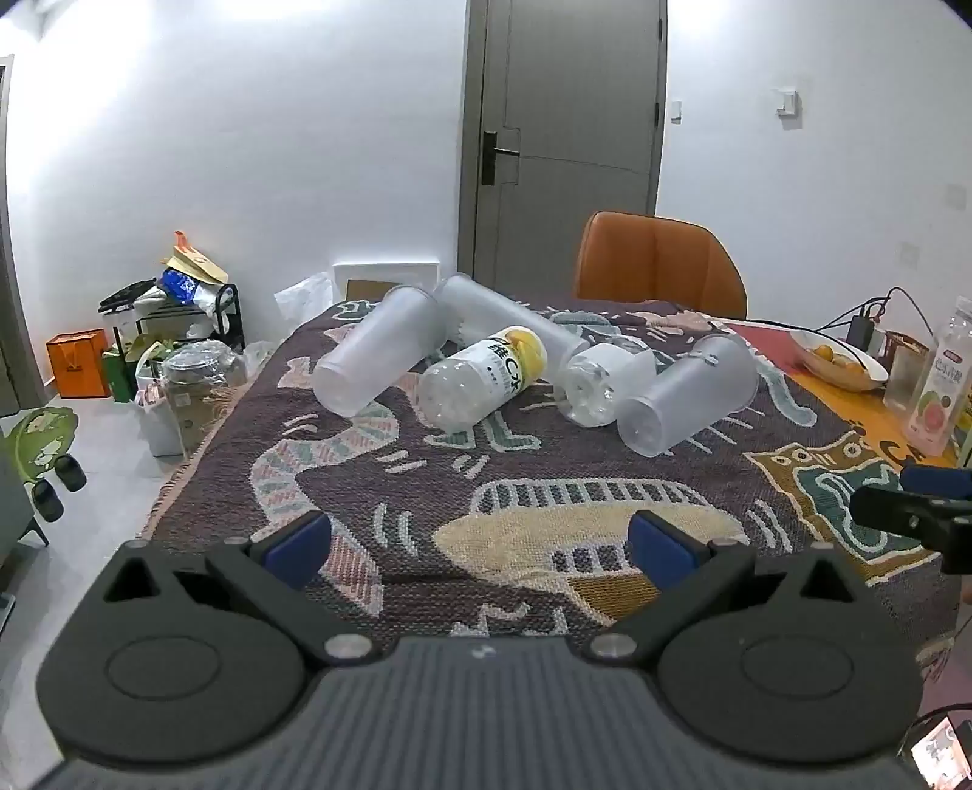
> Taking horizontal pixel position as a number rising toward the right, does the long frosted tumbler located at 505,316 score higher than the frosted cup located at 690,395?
no
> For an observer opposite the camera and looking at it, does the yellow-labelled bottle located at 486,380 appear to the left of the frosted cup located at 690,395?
no
